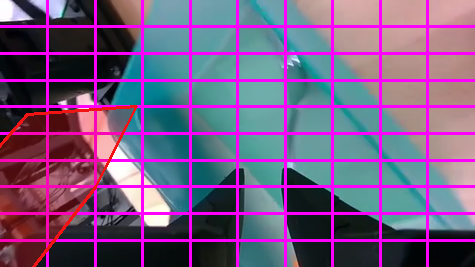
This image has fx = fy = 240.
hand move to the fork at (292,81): right: 2.3 cm, up: 3.6 cm and forward: 5.9 cm
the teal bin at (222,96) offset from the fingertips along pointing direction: 8.3 cm
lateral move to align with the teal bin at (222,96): left: 2.3 cm
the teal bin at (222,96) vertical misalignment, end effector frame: up: 2.1 cm
